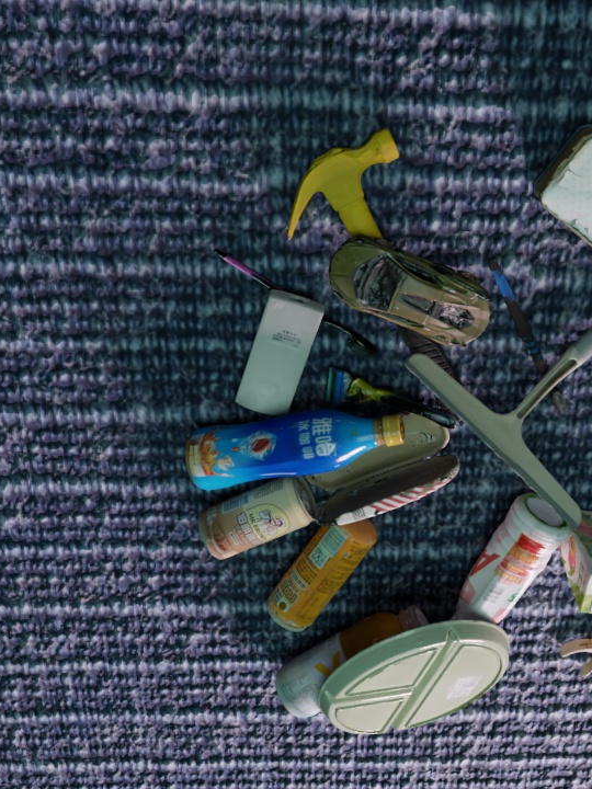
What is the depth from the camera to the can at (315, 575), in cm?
110.2
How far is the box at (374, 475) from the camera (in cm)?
103.7
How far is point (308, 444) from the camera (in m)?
0.978
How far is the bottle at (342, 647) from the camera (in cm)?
115.5
